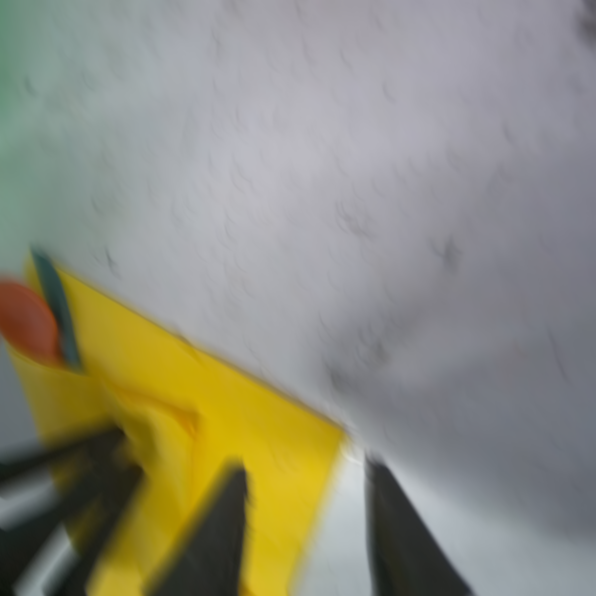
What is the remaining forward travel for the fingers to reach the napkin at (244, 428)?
4 centimeters
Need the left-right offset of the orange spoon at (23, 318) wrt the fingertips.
left by 15 centimeters
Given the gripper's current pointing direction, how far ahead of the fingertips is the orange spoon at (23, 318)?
9 centimeters
